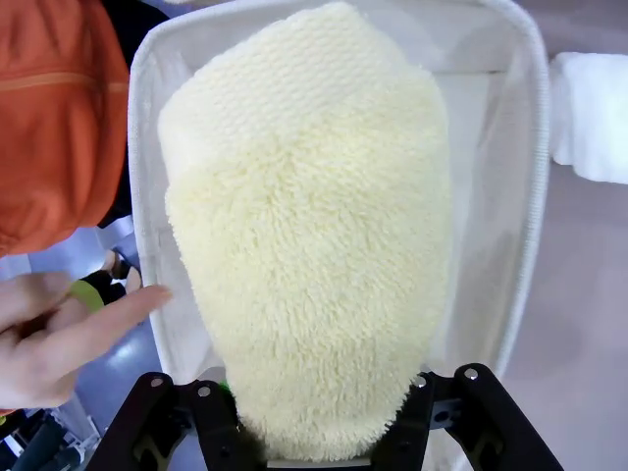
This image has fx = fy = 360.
What's the 3D distance pixel (387,408) to pixel (355,373), in centimetres?
Answer:
1.6 centimetres.
Pixel (618,289) and pixel (226,431): which is further from the camera?
Answer:
Pixel (618,289).
quick check: pixel (612,340) or pixel (355,373) closer to cam?
Answer:
Pixel (355,373).
